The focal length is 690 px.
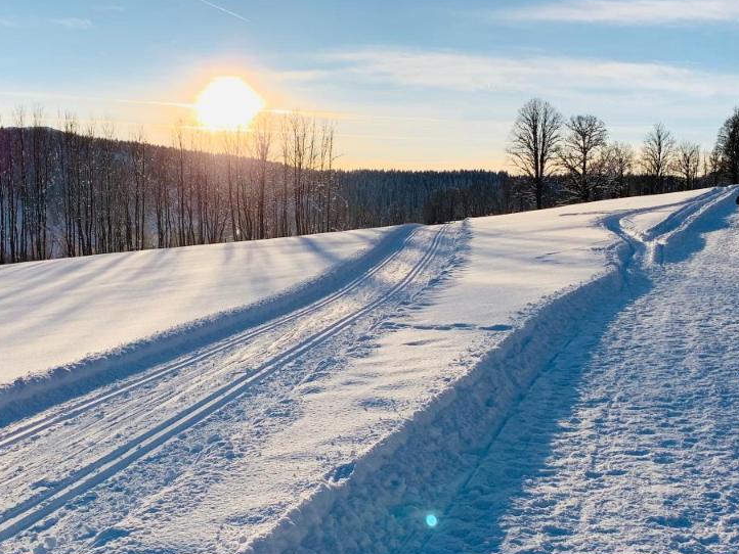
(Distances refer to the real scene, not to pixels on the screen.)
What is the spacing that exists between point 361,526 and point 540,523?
1.26 metres

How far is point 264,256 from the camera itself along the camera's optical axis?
22361 millimetres

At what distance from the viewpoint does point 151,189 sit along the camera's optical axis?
77870 millimetres

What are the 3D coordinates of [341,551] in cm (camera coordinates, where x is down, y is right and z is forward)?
(184, -19, 450)

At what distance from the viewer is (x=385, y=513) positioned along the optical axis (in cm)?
506

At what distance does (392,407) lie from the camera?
6.89 m

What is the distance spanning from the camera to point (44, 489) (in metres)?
5.15

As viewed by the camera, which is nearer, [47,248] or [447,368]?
[447,368]

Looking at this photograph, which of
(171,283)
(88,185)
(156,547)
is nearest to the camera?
(156,547)

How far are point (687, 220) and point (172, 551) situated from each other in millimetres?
28288

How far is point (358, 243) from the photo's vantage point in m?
23.3

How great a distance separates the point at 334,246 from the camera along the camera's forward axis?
2312cm

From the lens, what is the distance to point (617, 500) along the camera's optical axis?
519 cm

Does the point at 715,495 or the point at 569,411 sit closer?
the point at 715,495

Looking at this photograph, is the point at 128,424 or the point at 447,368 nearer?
the point at 128,424

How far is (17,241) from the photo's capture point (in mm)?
75374

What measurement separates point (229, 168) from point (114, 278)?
44.7 meters

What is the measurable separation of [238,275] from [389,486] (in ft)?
41.3

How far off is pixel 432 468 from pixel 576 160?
64.8 metres

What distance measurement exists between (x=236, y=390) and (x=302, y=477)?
2.76 metres

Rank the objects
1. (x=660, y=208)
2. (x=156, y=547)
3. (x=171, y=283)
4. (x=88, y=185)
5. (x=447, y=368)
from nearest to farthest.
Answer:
(x=156, y=547), (x=447, y=368), (x=171, y=283), (x=660, y=208), (x=88, y=185)

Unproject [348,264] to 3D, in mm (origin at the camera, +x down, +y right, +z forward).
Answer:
(-312, -583, 18306)

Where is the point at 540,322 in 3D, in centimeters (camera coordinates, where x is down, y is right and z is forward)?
(73, 264, 1096)
